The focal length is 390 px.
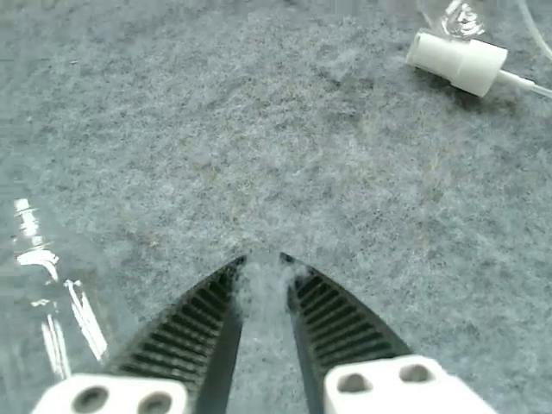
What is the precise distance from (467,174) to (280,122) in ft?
0.299

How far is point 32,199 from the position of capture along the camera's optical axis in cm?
17.5

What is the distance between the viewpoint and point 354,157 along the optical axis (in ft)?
0.604

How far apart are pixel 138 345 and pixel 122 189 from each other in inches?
4.00

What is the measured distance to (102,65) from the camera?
7.94 inches

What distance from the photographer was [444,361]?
15.3cm

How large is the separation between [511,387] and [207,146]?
16.2cm

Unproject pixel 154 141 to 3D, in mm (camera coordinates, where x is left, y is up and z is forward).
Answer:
(58, 30, 186)

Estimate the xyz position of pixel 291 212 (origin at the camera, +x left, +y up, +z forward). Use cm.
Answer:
(-0.7, -0.3, 17.4)

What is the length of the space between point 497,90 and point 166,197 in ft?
0.564

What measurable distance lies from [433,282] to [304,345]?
90 mm

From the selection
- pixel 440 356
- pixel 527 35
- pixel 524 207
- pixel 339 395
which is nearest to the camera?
pixel 339 395

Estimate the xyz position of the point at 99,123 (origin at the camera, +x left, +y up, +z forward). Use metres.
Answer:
(0.085, 0.040, 0.189)

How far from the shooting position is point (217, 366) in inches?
3.72

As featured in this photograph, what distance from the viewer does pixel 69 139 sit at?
186 millimetres

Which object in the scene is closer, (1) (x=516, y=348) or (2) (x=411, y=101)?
(1) (x=516, y=348)

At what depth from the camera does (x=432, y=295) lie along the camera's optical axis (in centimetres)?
16.2

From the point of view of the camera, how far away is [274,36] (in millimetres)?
209

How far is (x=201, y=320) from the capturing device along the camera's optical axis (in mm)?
102

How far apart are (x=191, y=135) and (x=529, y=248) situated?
16.0 cm

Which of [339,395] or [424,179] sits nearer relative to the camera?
[339,395]

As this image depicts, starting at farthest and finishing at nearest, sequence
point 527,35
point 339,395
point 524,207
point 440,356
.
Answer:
point 527,35, point 524,207, point 440,356, point 339,395

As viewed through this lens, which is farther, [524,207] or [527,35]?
[527,35]
